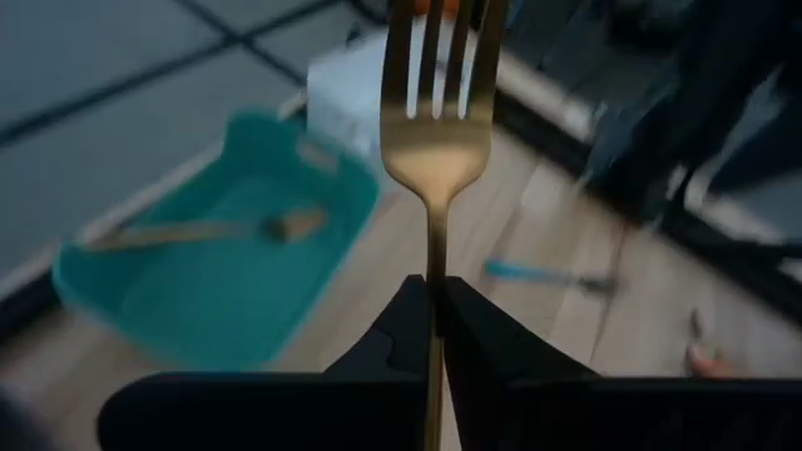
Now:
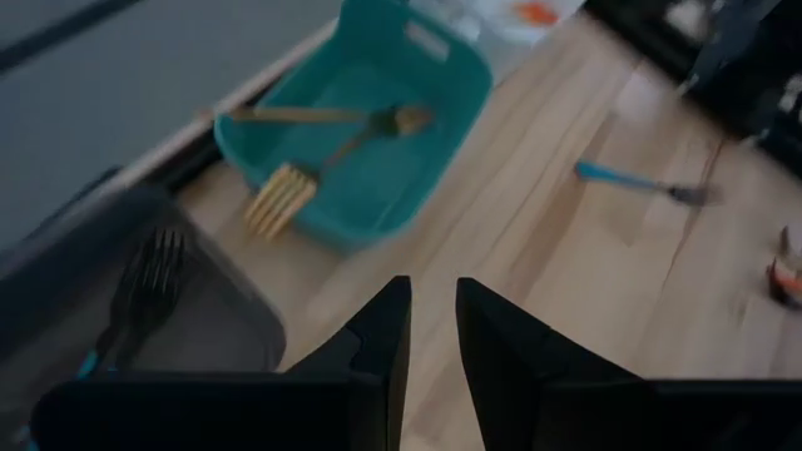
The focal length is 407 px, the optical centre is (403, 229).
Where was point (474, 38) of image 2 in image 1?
[365, 151]
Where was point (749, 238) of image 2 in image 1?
[664, 324]
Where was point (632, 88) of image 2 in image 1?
[534, 186]
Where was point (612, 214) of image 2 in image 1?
[524, 312]
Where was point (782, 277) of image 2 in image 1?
[700, 360]
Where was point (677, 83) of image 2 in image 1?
[575, 178]
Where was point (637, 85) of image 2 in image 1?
[538, 183]
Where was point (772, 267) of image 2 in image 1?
[688, 351]
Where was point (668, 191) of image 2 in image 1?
[578, 282]
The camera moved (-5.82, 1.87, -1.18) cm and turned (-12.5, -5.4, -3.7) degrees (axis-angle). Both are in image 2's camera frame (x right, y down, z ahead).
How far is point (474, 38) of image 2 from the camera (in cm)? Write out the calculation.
Match in image 1: (365, 151)
Lens distortion: small
Without the rotation = (365, 151) rotated by (12.5, 5.4, 3.7) degrees = (411, 53)
Parallax in x = 411 - 474 = -63 px
Pixels from centre = 411 - 403 = 8 px
Depth = (focal length * move right - pixels from centre * move ahead) / parallax = (407 * (-5.82) - 8 * (-1.18)) / (-63) = (-2368.74 - (-9.44)) / (-63) = -2359.3 / (-63) = 37.4 cm
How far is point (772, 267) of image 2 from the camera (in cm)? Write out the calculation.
Match in image 1: (688, 351)
Lens distortion: small
Without the rotation = (688, 351) rotated by (12.5, 5.4, 3.7) degrees = (728, 284)
Parallax in x = 728 - 772 = -44 px
Pixels from centre = 728 - 403 = 325 px
Depth = (focal length * move right - pixels from centre * move ahead) / parallax = (407 * (-5.82) - 325 * (-1.18)) / (-44) = (-2368.74 - (-383.5)) / (-44) = -1985.24 / (-44) = 45.1 cm
